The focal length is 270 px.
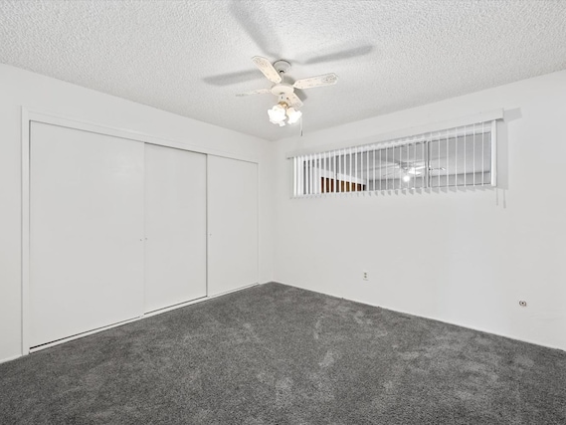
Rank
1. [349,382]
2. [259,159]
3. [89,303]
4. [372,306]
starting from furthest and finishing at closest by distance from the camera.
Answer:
[259,159], [372,306], [89,303], [349,382]

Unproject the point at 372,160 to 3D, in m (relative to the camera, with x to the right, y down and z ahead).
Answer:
(1.20, -0.69, 3.60)

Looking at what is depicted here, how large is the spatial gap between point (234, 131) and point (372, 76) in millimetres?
2339

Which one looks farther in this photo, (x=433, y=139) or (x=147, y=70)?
(x=433, y=139)

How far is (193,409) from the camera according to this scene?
174 centimetres

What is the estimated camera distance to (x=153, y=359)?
233cm

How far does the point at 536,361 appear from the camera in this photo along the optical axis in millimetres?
2146

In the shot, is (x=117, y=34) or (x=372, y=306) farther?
(x=372, y=306)

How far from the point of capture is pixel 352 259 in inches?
148

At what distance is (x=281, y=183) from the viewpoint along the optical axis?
4668 mm

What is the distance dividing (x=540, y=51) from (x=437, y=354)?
2565mm

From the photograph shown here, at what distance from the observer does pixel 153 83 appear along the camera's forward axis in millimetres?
2688

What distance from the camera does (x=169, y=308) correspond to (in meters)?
3.53

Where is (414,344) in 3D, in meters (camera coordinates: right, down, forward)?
(1.22, 1.22, 2.48)

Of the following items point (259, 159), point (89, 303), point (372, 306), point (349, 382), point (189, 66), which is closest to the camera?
point (349, 382)

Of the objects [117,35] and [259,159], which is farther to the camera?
[259,159]

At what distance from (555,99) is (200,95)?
338 centimetres

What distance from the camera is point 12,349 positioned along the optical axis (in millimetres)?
2405

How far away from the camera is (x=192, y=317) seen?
3.25m

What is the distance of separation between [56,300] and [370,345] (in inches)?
117

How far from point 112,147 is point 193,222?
130 centimetres

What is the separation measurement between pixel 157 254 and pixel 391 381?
112 inches

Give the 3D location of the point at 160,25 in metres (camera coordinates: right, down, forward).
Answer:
(-0.81, -1.25, 1.86)
